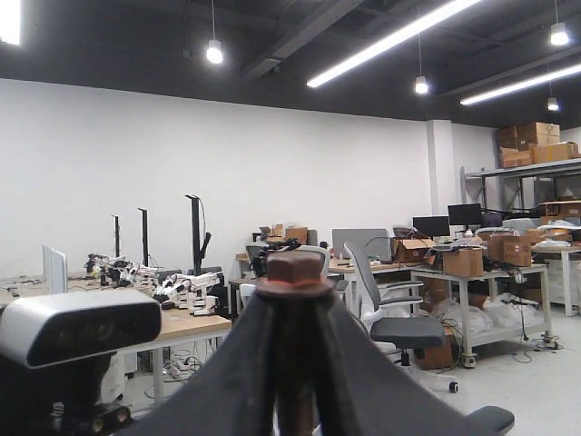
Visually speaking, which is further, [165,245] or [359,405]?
[165,245]

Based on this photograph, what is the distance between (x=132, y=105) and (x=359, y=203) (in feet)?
10.260

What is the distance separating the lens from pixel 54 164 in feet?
14.158

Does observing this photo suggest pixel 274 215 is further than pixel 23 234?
Yes

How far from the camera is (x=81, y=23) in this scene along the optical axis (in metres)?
4.345

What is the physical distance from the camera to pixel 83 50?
177.39 inches

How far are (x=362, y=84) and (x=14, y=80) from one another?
4.169 m

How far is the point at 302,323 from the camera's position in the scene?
0.111 metres

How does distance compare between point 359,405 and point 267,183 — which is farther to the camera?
point 267,183

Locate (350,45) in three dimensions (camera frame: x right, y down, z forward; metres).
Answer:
(0.734, -1.859, 5.474)

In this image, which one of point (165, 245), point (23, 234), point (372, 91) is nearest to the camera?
point (23, 234)

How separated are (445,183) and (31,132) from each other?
5432 mm

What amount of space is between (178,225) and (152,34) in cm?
203.6

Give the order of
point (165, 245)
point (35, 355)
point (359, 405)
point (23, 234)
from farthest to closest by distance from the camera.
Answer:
point (165, 245) > point (23, 234) > point (35, 355) > point (359, 405)

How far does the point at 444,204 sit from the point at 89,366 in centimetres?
692.8

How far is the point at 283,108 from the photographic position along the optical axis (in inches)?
222.35

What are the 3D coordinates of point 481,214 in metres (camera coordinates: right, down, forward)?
(2.718, 0.248, 6.376)

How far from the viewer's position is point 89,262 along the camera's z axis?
438.7cm

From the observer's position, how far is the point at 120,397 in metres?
3.201

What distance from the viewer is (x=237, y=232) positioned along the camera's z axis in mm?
5216

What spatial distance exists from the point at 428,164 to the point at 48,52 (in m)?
5.082

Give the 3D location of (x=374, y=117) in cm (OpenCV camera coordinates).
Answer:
(118.3, -113.1, 630.7)

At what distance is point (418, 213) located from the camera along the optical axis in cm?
653.1
